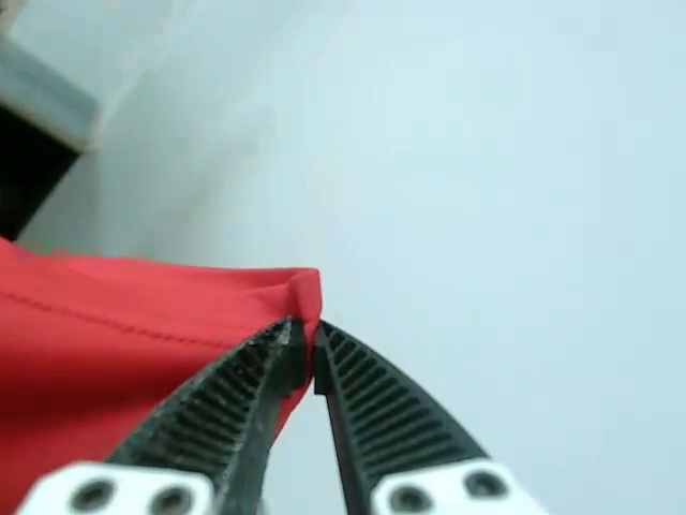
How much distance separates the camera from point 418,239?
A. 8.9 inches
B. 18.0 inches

B. 18.0 inches

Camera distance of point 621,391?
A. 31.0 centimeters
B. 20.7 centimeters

A. 31.0 centimeters

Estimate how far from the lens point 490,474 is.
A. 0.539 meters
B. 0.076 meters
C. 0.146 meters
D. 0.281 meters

B. 0.076 meters

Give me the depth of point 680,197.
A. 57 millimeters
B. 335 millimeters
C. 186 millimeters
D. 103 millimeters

B. 335 millimeters

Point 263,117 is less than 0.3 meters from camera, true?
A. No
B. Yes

A. No

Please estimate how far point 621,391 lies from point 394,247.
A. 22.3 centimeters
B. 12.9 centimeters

A. 22.3 centimeters

